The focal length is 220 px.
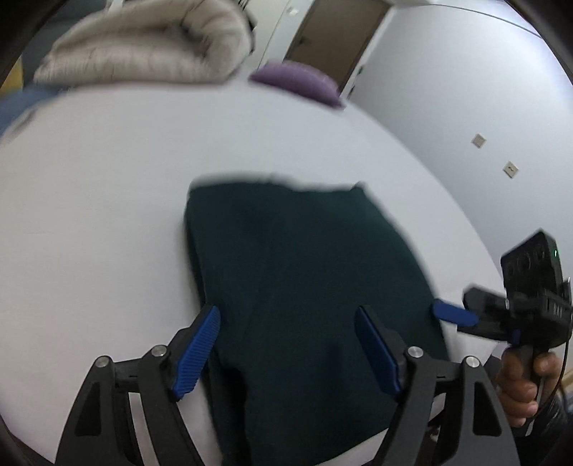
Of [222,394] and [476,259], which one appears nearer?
[222,394]

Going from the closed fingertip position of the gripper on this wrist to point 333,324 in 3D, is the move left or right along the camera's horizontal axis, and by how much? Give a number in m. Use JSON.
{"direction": "right", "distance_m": 0.035}

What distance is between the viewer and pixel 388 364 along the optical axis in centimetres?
6.9

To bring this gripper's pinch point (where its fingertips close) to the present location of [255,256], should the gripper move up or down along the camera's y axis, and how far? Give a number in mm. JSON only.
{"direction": "up", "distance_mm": 27}

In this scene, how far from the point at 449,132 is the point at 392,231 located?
5.566 feet

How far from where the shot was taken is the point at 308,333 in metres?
0.149

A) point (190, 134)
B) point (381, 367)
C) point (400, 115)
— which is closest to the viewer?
point (381, 367)

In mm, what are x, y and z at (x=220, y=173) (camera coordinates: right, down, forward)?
(-89, -99, 274)

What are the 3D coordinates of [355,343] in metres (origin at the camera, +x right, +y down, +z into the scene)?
(0.052, 0.073, 0.149)

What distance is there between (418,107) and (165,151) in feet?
6.915

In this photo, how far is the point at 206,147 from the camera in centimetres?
30.0

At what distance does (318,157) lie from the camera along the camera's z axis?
407 millimetres

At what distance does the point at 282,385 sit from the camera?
121 millimetres

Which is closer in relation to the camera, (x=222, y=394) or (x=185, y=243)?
(x=222, y=394)

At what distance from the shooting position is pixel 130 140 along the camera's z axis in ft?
0.827

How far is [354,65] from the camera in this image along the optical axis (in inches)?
79.43

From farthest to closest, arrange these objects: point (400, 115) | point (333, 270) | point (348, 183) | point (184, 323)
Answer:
point (400, 115) > point (348, 183) > point (333, 270) > point (184, 323)

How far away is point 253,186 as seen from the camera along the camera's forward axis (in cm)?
21.9

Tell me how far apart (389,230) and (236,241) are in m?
0.192

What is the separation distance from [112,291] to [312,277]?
0.170 meters

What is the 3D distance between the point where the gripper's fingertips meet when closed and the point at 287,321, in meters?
0.027

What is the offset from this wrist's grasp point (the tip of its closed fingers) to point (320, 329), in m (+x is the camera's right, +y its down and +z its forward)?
(0.024, 0.026, 0.023)

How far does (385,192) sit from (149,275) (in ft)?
1.464

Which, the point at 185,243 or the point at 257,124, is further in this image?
the point at 257,124

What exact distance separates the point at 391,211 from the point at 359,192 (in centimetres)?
11.3

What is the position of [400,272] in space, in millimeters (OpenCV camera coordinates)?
(124, 27, 217)

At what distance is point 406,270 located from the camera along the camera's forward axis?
8.70 inches
